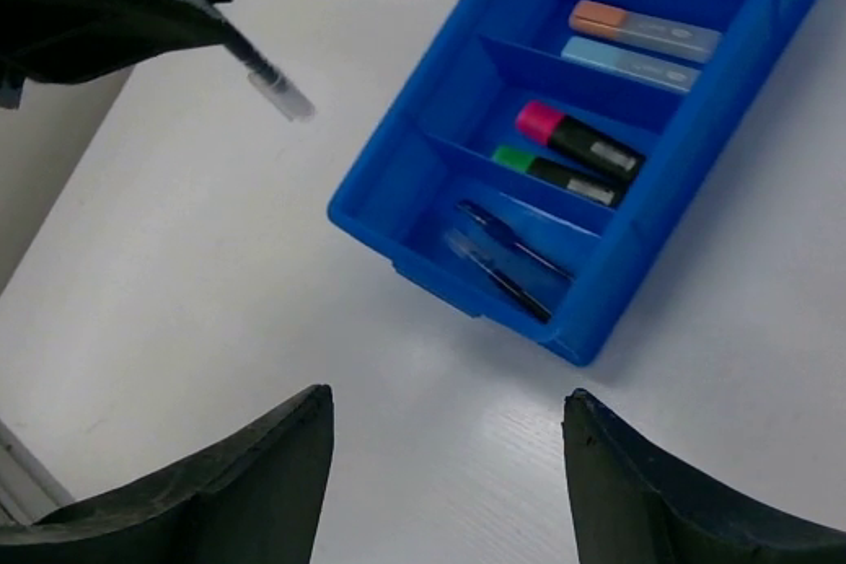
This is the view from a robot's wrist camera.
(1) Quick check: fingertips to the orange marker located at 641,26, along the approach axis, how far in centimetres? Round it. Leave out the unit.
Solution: 37
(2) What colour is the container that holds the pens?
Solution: The container is blue.
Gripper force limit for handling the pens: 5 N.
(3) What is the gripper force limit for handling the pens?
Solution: The gripper force limit is 5 N.
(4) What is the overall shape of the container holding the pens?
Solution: The container is rectangular.
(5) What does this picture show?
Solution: A blue divided tray holding pens and highlighters sits on a white surface, with dark gripper fingers visible at the edges and another pen at the upper left.
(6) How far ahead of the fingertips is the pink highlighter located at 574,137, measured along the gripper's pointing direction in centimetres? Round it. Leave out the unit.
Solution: 31
